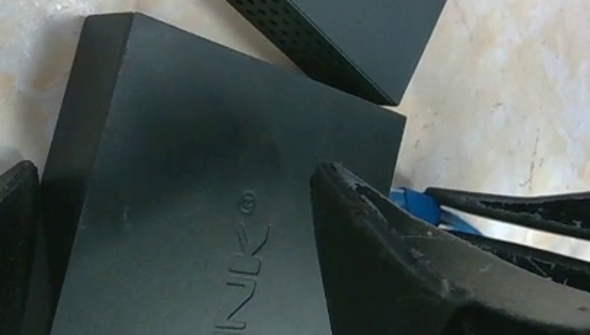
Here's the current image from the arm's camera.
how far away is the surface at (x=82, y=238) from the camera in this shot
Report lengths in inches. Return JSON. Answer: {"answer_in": 5.1}
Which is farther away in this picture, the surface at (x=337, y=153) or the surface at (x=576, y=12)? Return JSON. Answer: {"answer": "surface at (x=576, y=12)"}
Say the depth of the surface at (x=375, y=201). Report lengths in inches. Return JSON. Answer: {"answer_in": 4.8}
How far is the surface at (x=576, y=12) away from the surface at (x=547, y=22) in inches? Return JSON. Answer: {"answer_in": 1.0}
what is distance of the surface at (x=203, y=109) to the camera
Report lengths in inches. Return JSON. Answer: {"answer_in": 5.8}
